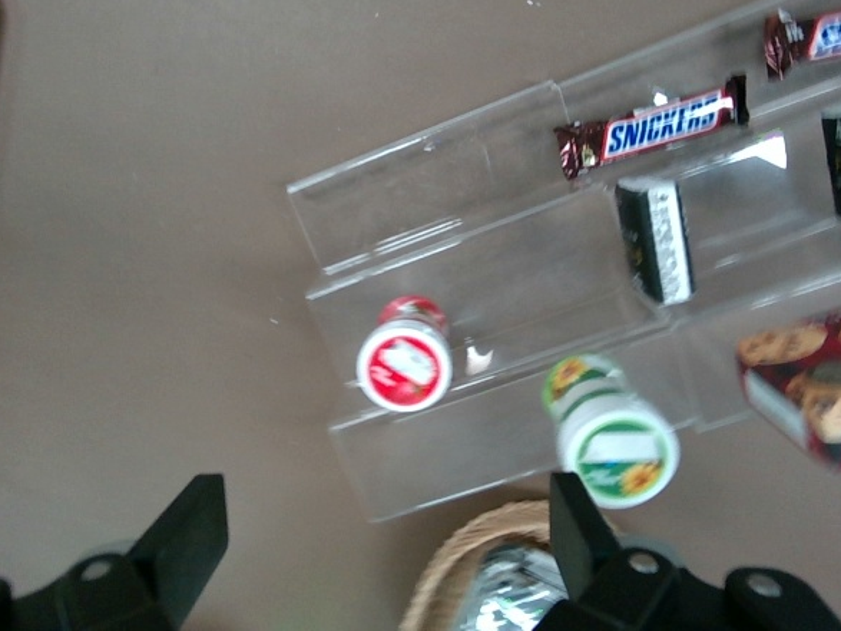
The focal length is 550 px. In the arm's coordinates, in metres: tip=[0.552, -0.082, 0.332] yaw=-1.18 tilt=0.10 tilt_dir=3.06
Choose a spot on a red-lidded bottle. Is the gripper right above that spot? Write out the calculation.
Red-lidded bottle: at (406, 359)
Where the gripper would land: (433, 263)
Gap right in the picture ≈ -0.011 m
Gap up in the picture ≈ -0.028 m
Picture right, in the arm's axes = (cos(yaw), sin(yaw)) = (cos(-1.18), sin(-1.18)) = (0.381, -0.925)
Picture up, in the arm's axes = (-sin(yaw), cos(yaw)) = (0.925, 0.381)
Move = gap right × picture right + gap up × picture up = -0.011 × (0.381, -0.925) + (-0.028) × (0.925, 0.381) = (-0.030, 0.000) m
Target = tip + move = (0.552, -0.082) + (-0.030, 0.000) = (0.522, -0.082) m
Length of the move = √((-0.030)² + 0.000²) = 0.030 m
Lined up (within 0.02 m)? 0.030 ≥ 0.02, so no
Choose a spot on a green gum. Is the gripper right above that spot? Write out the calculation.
Green gum: at (613, 438)
Where the gripper would land: (433, 263)
Gap right in the picture ≈ 0.096 m
Gap up in the picture ≈ -0.048 m
Picture right, in the arm's axes = (cos(yaw), sin(yaw)) = (cos(-1.18), sin(-1.18)) = (0.381, -0.925)
Picture up, in the arm's axes = (-sin(yaw), cos(yaw)) = (0.925, 0.381)
Move = gap right × picture right + gap up × picture up = 0.096 × (0.381, -0.925) + (-0.048) × (0.925, 0.381) = (-0.008, -0.107) m
Target = tip + move = (0.552, -0.082) + (-0.008, -0.107) = (0.544, -0.189) m
Length of the move = √((-0.008)² + (-0.107)²) = 0.107 m
Lined up (within 0.02 m)? 0.107 ≥ 0.02, so no
